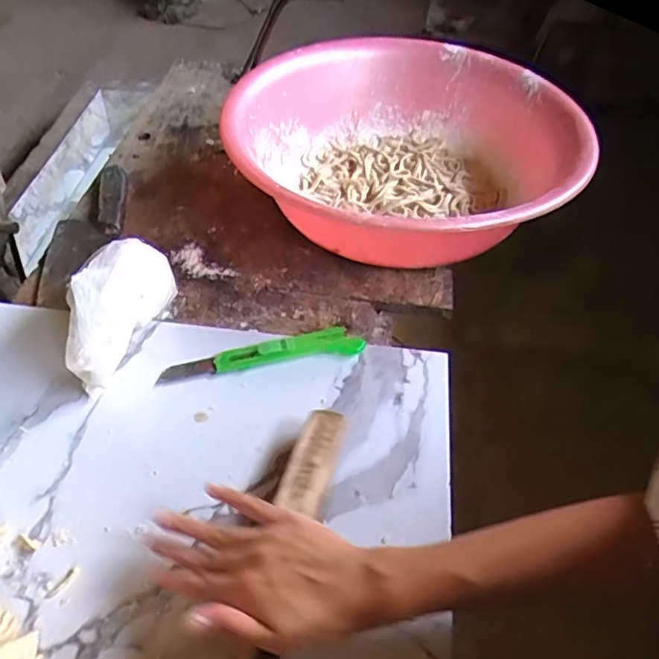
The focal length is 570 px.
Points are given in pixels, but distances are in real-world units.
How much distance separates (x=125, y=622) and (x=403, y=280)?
1.381 feet

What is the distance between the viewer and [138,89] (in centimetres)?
239.2

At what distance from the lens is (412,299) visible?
24.56 inches

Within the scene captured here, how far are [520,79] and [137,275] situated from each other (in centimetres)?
54.8

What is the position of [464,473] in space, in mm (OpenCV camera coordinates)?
(441, 472, 1862)

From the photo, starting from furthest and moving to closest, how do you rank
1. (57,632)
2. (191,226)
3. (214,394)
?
(191,226), (214,394), (57,632)

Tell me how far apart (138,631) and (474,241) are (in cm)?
44.2

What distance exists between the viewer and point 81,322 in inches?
18.02

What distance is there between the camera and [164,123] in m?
0.85

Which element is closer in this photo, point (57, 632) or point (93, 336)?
point (57, 632)

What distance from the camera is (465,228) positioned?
1.727ft

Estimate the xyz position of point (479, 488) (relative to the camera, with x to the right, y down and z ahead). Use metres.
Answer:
(0.491, 0.522, 1.867)

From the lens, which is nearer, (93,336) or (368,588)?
(368,588)

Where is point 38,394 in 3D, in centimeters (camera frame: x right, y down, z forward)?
(-26.2, 5.8, 51.2)

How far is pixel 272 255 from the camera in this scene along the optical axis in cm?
65.7

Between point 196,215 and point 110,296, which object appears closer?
point 110,296

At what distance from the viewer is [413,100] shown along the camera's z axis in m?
0.82

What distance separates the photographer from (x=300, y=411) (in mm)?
520

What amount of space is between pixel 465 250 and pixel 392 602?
36.9 centimetres

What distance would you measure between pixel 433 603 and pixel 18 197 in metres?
1.86

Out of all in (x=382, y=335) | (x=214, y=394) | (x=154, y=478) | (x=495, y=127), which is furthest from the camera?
(x=495, y=127)

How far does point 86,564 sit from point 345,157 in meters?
0.58

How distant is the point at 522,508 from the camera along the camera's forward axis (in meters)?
1.86
